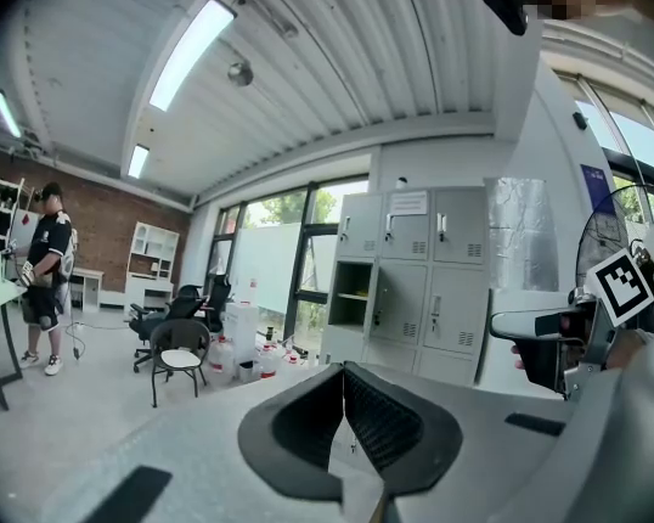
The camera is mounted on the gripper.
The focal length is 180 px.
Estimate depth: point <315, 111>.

1.62m.

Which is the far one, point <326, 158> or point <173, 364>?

Point <326, 158>.

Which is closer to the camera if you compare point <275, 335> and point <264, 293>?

Point <275, 335>.

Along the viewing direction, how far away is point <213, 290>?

2.52m.

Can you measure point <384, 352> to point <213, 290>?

2.58m.

